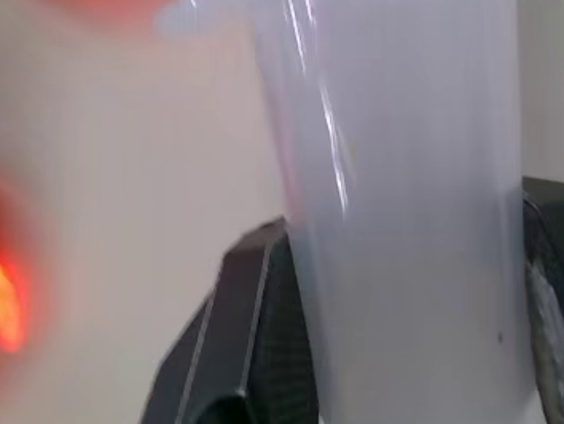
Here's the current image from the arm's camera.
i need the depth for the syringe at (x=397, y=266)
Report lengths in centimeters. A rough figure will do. 8
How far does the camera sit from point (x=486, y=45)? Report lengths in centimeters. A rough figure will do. 7
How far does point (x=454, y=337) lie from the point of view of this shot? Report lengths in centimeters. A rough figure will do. 8
